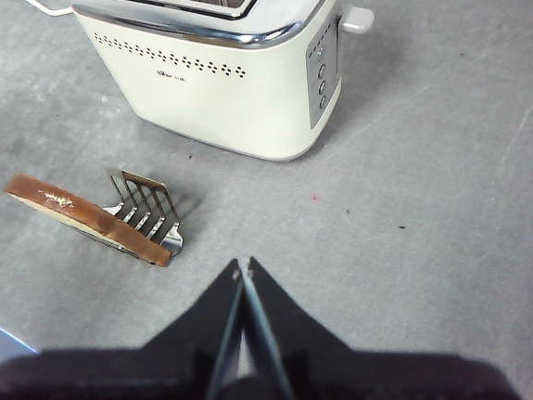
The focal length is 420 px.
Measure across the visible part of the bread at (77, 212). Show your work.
True size: about 16.5 cm
Endpoints: (10, 181), (169, 256)
Apparent size = sqrt((169 - 10)^2 + (256 - 181)^2) = 176 px
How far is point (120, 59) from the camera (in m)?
0.417
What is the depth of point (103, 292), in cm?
43.0
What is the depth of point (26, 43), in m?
0.676
